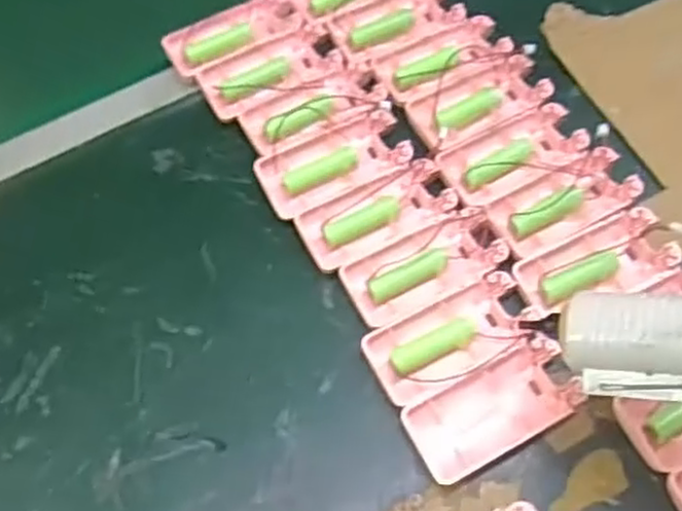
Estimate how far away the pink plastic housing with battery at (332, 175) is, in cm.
48.7
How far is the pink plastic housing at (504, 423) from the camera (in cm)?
40.9
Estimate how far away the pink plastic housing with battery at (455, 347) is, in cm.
42.7
